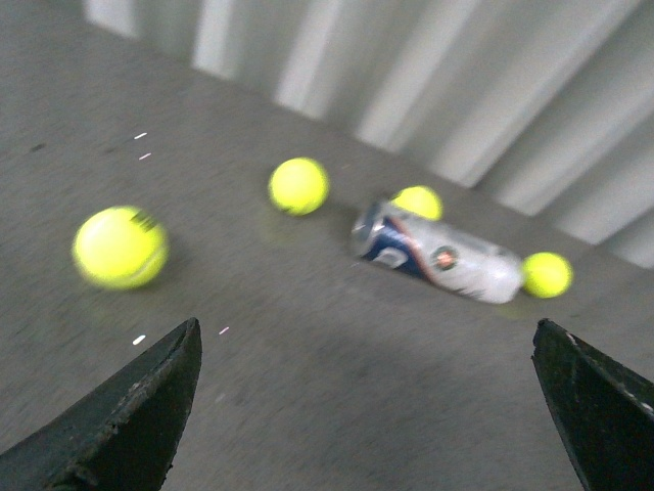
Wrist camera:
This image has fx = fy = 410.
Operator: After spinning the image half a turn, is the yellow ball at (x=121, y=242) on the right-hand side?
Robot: yes
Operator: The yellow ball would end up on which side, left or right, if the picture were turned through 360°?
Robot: left
